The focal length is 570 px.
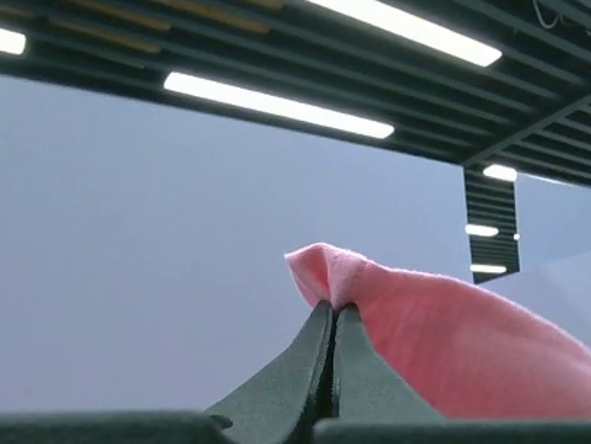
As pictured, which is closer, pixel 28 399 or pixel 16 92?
pixel 28 399

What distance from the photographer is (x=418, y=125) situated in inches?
105.90

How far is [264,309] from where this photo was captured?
34.78 inches

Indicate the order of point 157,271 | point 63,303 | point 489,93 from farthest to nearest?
1. point 489,93
2. point 157,271
3. point 63,303

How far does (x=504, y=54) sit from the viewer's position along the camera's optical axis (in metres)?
2.22

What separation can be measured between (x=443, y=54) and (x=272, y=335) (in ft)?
5.79

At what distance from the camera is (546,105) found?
100.41 inches

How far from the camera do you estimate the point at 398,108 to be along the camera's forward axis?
260.3 cm

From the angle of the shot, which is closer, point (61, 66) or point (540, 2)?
point (540, 2)

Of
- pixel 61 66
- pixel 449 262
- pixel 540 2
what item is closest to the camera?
pixel 449 262

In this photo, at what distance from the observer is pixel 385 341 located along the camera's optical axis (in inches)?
6.28

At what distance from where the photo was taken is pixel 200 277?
2.791ft

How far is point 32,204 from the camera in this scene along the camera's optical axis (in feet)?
2.54

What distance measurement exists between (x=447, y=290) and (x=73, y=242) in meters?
0.70

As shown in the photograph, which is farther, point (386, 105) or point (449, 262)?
point (386, 105)

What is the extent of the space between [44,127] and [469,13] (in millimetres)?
1831

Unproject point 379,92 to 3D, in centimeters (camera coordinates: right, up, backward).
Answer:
(37.9, 57.9, -255.3)

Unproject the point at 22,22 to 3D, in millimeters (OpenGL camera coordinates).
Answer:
(-899, 660, -2022)

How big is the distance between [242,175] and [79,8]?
4.688ft

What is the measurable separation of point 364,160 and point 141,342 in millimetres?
508

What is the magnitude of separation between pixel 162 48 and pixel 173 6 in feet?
0.53

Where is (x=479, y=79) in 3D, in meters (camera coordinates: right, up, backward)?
(0.803, 0.622, -2.430)

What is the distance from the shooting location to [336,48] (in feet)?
7.33
